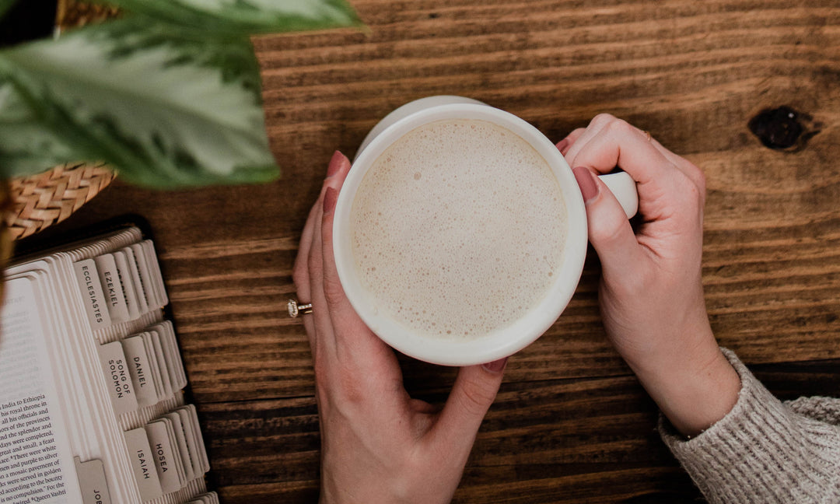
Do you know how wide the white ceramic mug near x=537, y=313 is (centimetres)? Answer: 9.8 centimetres
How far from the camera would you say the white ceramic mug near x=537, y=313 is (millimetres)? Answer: 231 millimetres
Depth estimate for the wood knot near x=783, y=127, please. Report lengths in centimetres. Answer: 29.7 centimetres
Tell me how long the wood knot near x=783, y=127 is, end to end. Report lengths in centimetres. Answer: 3.4 centimetres
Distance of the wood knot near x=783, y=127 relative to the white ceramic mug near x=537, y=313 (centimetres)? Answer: 16.7 centimetres
